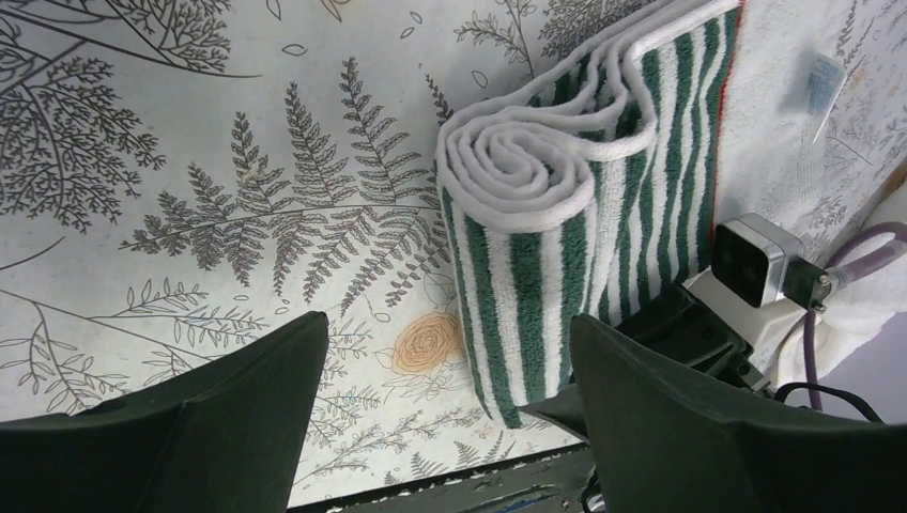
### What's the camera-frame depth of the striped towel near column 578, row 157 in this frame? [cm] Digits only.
15.9

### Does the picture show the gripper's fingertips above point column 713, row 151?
no

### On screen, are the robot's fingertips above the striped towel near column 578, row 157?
no

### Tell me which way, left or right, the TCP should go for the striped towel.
right

